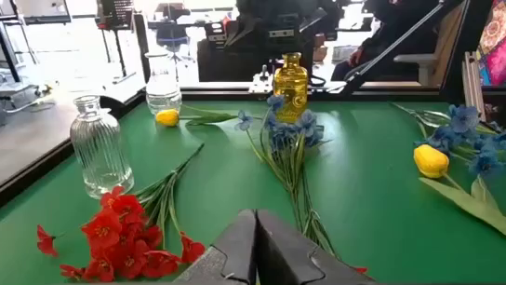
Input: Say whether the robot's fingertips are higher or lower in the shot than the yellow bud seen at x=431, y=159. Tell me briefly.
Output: The robot's fingertips are lower in the shot.
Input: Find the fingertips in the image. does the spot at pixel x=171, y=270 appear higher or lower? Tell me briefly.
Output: In the image, the spot at pixel x=171, y=270 appears lower than the fingertips.
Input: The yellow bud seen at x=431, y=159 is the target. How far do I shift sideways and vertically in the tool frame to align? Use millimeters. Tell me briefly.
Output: Shift 254 millimeters right and 64 millimeters down.
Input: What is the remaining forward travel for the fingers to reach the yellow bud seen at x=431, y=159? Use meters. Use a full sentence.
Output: Ignoring sideways offset, the yellow bud seen at x=431, y=159 is ahead of the fingertips along the approach axis by 0.273 meters.
